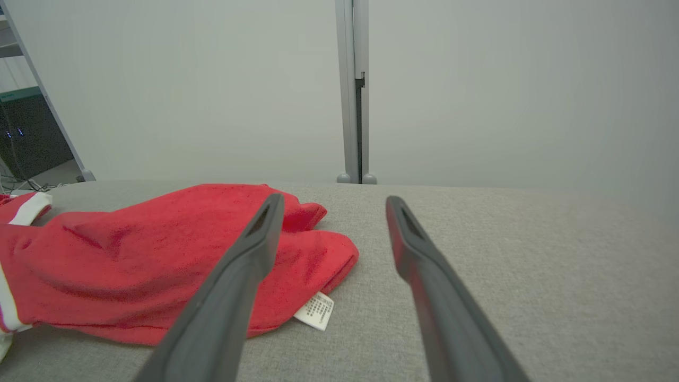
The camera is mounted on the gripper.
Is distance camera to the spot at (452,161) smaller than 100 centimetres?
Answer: Yes.
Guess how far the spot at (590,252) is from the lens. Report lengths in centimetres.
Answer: 24.8 centimetres.
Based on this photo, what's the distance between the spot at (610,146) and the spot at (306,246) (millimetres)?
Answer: 712 millimetres.
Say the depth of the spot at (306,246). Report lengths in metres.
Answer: 0.229 metres.
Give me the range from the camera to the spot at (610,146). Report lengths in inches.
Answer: 21.4 inches.
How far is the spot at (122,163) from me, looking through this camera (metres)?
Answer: 0.865 metres.
